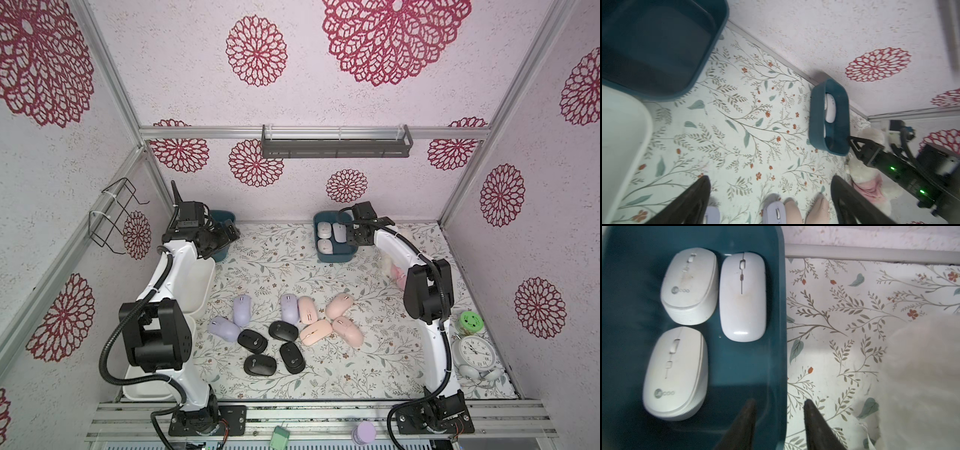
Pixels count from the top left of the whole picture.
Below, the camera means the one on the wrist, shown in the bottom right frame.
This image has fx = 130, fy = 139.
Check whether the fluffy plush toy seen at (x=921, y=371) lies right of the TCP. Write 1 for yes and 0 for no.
1
